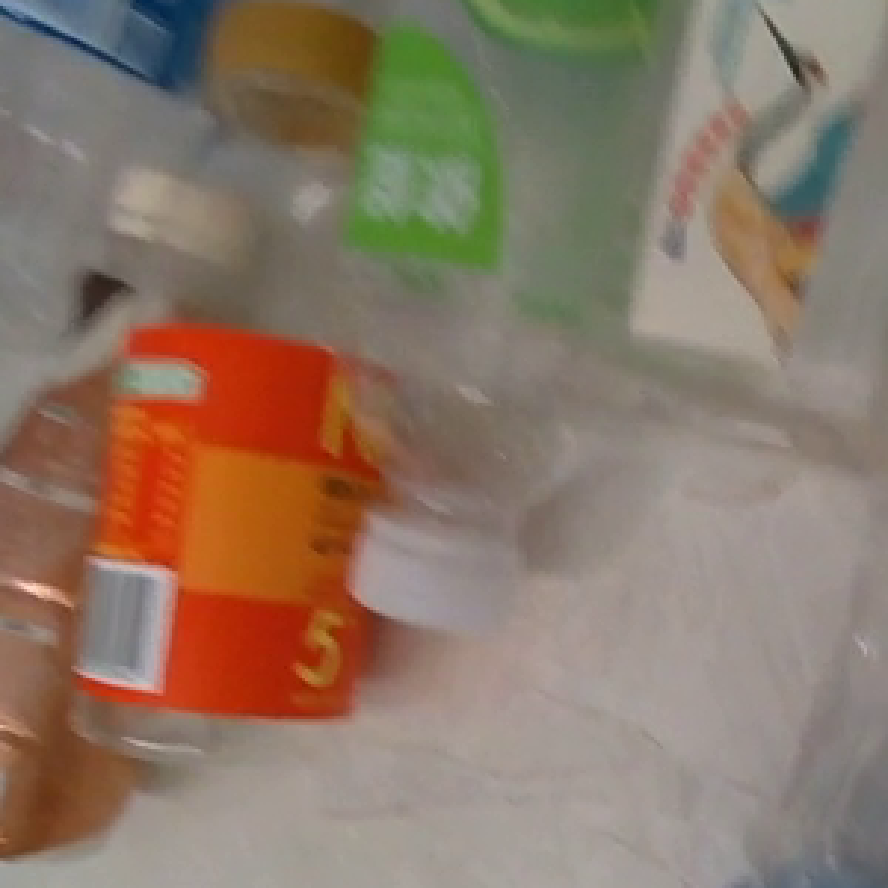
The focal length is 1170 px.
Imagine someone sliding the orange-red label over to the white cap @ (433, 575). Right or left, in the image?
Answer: Right
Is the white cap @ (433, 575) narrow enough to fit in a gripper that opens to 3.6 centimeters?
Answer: Yep
